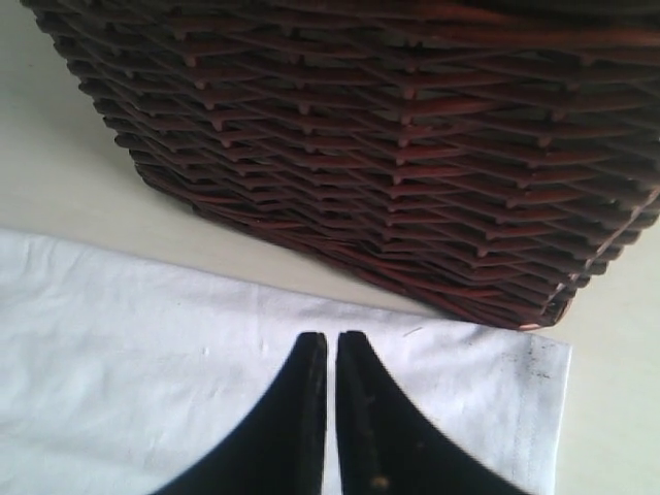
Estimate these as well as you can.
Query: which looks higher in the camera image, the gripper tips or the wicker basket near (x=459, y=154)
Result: The wicker basket near (x=459, y=154)
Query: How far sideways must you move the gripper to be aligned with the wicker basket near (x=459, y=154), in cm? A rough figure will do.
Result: Right by 5 cm
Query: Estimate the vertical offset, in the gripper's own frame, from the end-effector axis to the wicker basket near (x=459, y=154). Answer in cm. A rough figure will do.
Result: Up by 3 cm
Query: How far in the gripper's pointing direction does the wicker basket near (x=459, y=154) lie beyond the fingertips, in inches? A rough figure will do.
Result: 3 in
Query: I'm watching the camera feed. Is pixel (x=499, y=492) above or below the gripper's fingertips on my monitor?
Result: Below
